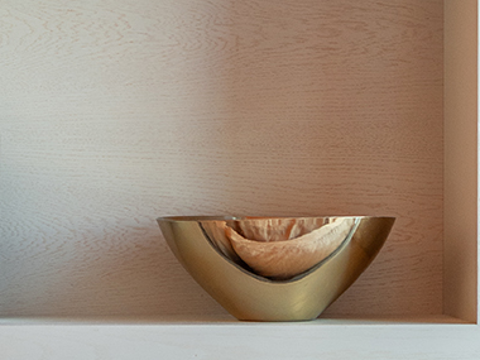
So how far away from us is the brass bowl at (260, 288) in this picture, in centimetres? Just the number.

169.9

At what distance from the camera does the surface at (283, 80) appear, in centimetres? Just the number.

184.9

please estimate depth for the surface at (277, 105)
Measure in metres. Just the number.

1.848

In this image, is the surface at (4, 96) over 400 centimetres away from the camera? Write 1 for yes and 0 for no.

0

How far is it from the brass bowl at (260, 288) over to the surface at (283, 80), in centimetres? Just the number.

25.1

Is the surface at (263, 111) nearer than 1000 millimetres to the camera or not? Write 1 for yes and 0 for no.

0

